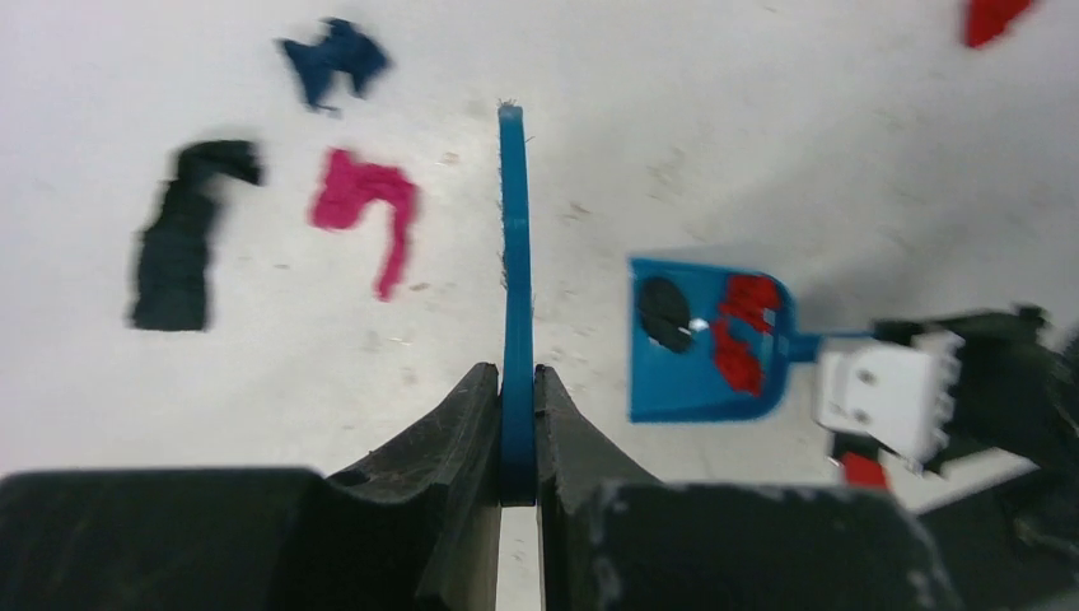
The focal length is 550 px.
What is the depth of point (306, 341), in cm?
40.5
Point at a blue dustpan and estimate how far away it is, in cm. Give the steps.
Location: (680, 388)
Edge pixels: (726, 267), (726, 420)
Size in pixels = 420 - 267 = 153 px
Real size ≈ 11.9 cm
Depth = focal length · real size / size in pixels = 550 · 11.9 / 153 = 42.8 cm
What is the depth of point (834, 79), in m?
0.38
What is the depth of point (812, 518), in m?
0.03
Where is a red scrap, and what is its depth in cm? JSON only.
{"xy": [982, 28], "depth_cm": 37.1}
